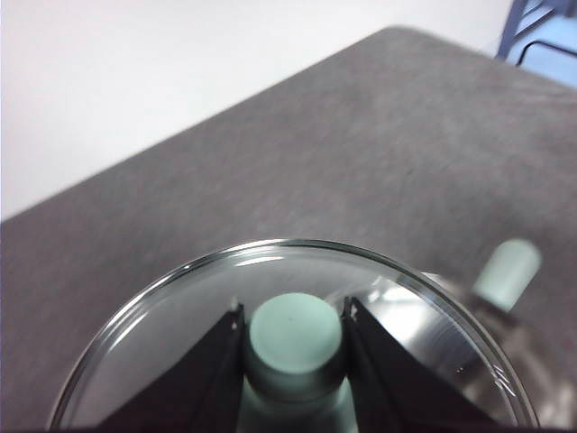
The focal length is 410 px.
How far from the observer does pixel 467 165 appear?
0.55 m

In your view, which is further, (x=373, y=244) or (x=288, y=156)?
(x=288, y=156)

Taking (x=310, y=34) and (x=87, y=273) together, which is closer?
(x=87, y=273)

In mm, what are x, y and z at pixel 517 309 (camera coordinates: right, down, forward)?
(222, 93, 410)

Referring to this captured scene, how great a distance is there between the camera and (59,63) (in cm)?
43.4

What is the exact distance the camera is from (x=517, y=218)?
48.7 cm

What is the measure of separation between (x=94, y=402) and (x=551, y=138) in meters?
0.64

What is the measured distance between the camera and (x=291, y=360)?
0.350ft

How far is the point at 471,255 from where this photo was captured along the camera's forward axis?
0.45 metres

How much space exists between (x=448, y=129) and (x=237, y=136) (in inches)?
12.13

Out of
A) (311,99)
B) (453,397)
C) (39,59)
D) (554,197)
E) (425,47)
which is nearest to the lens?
(453,397)

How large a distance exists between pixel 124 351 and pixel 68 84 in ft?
1.31

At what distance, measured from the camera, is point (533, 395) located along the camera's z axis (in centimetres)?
29.1

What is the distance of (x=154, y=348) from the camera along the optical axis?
164 mm

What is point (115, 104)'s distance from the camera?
0.51 meters

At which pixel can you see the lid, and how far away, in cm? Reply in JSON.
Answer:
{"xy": [181, 299], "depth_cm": 17.7}

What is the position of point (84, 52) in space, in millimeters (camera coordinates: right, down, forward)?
(-229, -179, 448)

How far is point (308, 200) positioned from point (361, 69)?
1.073 feet
